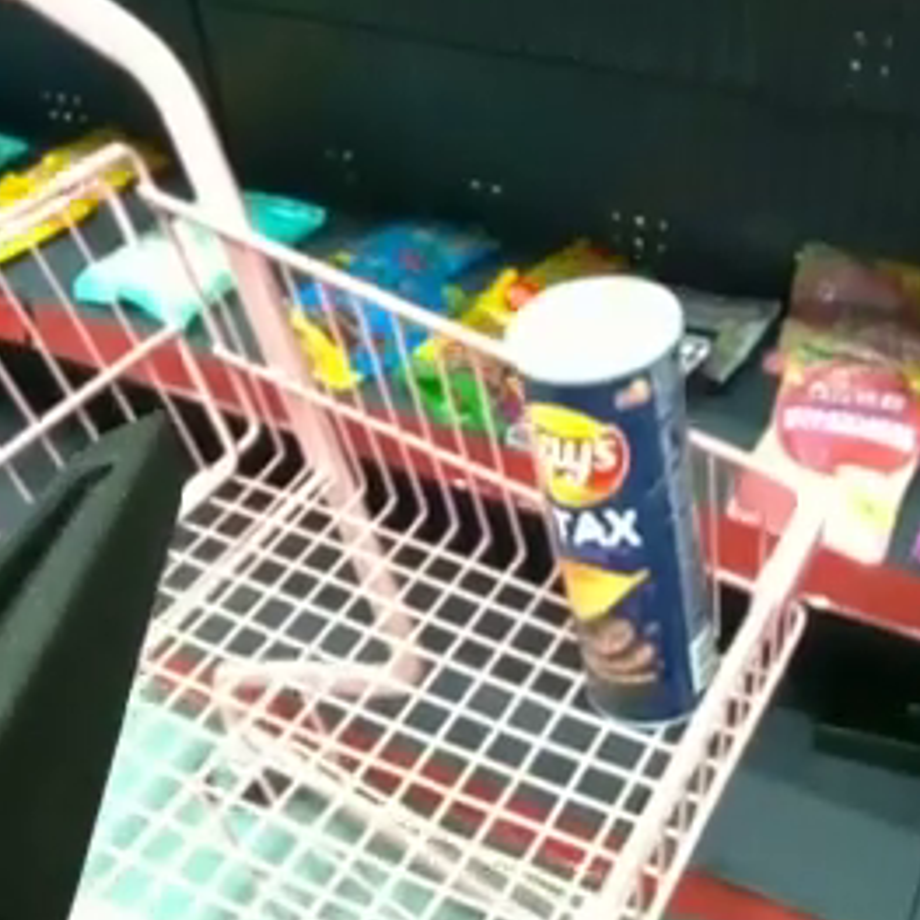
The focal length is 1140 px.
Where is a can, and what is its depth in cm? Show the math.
Location: (596, 330)
Opposite edges: (550, 508), (689, 493)
Size in the image = √((689 − 550)² + (508 − 493)²) = 140 px
True size ≈ 5.7 cm
Depth = focal length × true size / size in the image = 1140 × 5.7 / 140 = 46.4 cm
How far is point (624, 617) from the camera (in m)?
0.496
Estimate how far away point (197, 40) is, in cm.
108.4
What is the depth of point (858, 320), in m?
0.931
